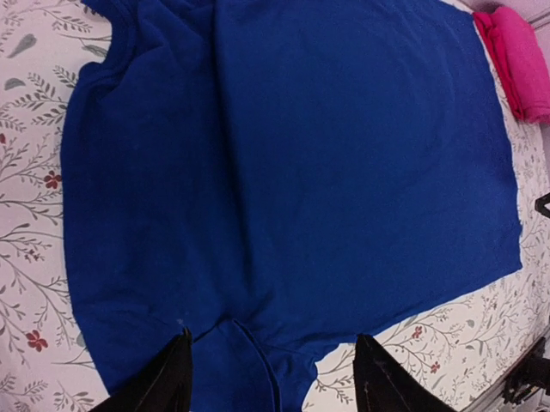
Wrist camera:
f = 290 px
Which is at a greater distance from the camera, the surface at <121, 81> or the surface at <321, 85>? The surface at <321, 85>
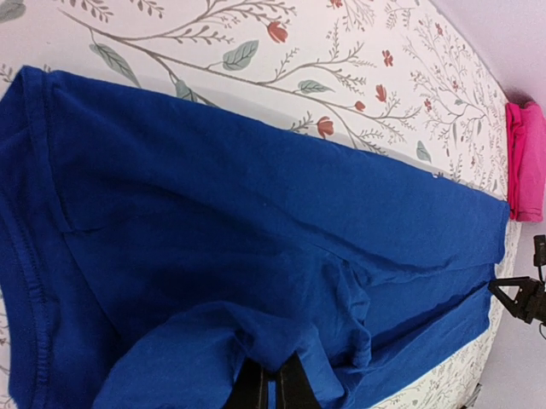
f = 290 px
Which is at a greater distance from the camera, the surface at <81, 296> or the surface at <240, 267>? The surface at <240, 267>
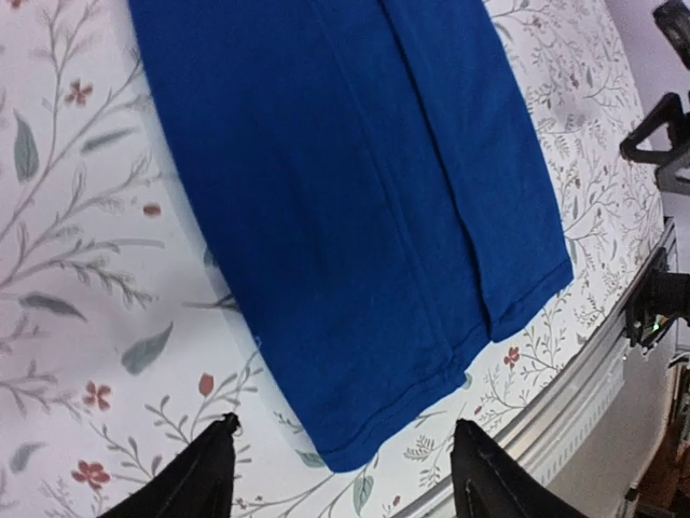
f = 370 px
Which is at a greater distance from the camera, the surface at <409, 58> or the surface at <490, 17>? The surface at <490, 17>
